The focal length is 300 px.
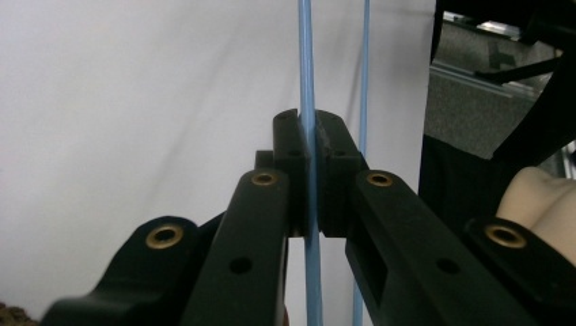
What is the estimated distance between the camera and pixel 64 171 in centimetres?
25.1

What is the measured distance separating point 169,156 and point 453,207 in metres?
0.295

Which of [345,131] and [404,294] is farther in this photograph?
[345,131]

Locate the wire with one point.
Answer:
(307, 136)

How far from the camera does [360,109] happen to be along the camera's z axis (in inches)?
12.42

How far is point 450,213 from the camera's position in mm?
313

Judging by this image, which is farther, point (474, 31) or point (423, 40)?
point (474, 31)

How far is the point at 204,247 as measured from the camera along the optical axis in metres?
0.064

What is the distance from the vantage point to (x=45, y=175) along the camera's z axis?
24.7 cm

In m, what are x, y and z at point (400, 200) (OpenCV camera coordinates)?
(0.026, 0.009, 0.070)

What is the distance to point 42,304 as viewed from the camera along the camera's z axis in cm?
20.4

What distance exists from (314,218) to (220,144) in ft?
0.662

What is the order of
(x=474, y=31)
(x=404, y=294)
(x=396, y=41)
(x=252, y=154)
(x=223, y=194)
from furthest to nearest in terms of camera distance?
1. (x=474, y=31)
2. (x=396, y=41)
3. (x=252, y=154)
4. (x=223, y=194)
5. (x=404, y=294)

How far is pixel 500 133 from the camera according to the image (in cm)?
109.8

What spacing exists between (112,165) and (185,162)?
2.47 inches

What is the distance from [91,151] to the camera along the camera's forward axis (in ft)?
0.861

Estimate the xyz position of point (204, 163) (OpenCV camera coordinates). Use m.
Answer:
(-0.076, 0.001, 0.268)

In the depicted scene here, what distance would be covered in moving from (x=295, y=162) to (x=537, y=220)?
0.314 m
